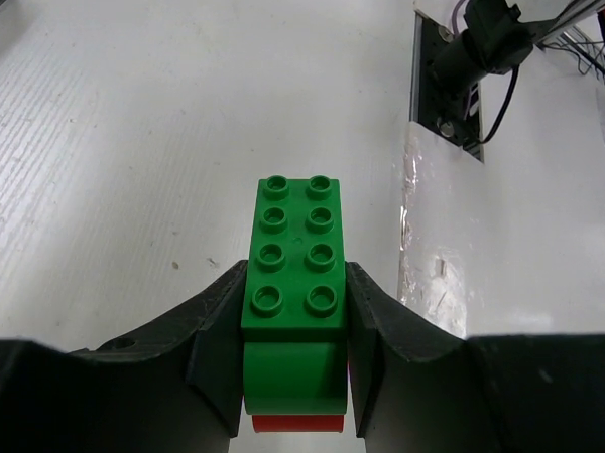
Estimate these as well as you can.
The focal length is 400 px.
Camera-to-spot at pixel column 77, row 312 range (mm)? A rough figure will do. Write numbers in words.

Two hundred fifty millimetres.

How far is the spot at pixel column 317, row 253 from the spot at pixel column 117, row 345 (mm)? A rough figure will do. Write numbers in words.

Seventy-two millimetres.

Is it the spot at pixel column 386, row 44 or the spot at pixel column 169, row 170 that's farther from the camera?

The spot at pixel column 386, row 44.

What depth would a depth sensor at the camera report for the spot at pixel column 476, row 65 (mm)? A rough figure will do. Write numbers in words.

Four hundred sixty-four millimetres.

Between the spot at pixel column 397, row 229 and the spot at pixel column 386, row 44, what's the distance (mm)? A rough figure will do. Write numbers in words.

Two hundred fifty-four millimetres.

